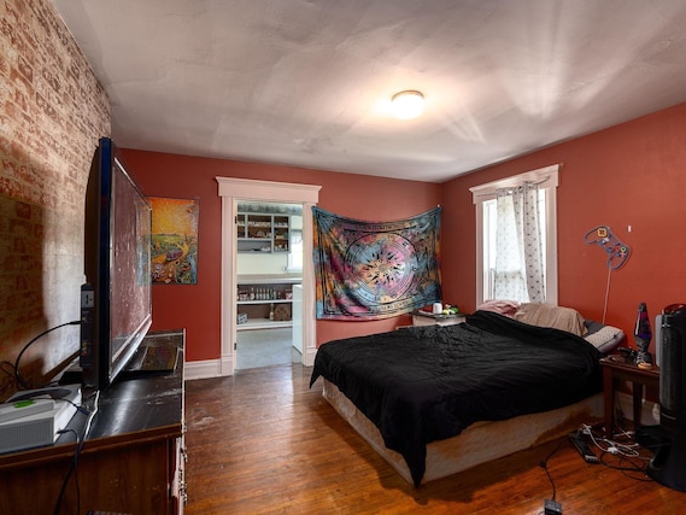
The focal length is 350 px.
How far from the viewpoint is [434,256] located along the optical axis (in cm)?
501

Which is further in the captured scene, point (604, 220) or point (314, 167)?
point (314, 167)

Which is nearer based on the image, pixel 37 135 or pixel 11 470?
pixel 11 470

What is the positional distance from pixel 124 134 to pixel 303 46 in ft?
7.30

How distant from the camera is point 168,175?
383 centimetres

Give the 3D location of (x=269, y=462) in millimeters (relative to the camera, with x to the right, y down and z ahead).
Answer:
(-463, 1309, 2247)

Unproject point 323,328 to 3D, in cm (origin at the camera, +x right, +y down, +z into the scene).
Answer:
(-23, 90, 442)

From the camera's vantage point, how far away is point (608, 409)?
2355mm

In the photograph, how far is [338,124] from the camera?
297 cm

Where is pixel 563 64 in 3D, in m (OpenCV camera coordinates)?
(1.30, -1.13, 1.97)

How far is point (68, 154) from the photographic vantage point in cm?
182

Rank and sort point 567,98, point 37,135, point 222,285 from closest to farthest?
point 37,135, point 567,98, point 222,285

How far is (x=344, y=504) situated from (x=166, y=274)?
9.61 ft

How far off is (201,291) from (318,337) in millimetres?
1480

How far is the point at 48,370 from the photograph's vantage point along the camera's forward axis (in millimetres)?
1542

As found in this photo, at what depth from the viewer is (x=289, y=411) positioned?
9.86ft

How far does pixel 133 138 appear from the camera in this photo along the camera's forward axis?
3.36 m

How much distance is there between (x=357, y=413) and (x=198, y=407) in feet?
4.88

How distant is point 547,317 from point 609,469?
1356 mm

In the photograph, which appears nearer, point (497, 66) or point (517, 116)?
point (497, 66)

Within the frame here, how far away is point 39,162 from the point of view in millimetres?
1506

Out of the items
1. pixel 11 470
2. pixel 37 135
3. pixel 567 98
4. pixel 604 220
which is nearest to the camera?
pixel 11 470

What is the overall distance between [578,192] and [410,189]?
2.19m
